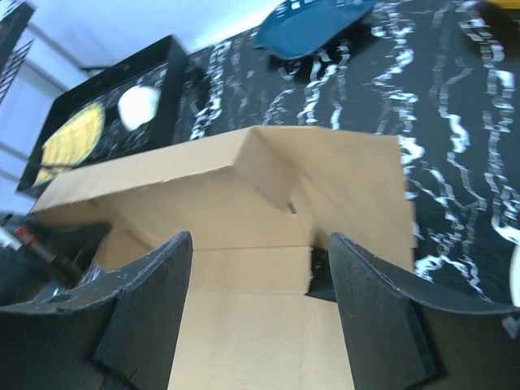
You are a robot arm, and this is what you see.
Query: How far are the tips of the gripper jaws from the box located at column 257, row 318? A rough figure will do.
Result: 26 cm
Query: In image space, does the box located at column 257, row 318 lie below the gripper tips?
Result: yes
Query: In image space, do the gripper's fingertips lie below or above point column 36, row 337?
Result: above
